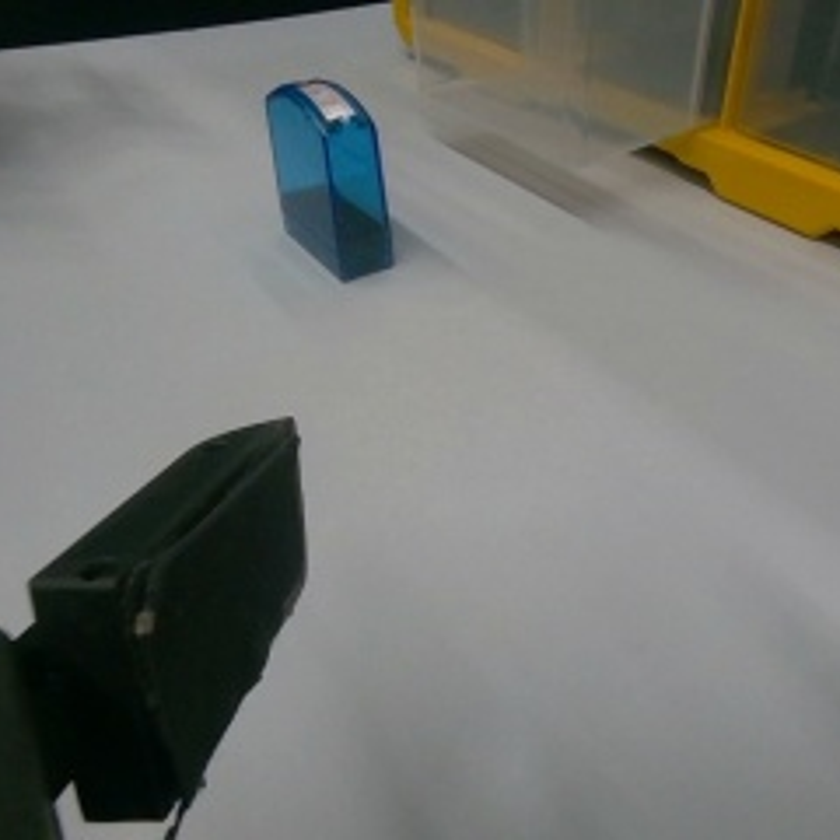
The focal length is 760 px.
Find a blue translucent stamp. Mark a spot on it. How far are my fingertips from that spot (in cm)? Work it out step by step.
Where the fingertips would meet: pixel (597, 463), depth ~ 11.2 cm
Blue translucent stamp: pixel (323, 138), depth ~ 24.3 cm
Forward = object depth - fingertip depth = 24.3 - 11.2 = 13.1 cm
Right of the fingertips ~ -7.7 cm
Down from the fingertips ~ -9.7 cm
Distance = sqrt(forward**2 + right**2 + down**2) = sqrt(13.1**2 + (-7.7)**2 + (-9.7)**2) = 18.0 cm
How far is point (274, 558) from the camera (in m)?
0.086
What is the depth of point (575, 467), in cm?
20.1
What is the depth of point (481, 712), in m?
0.148
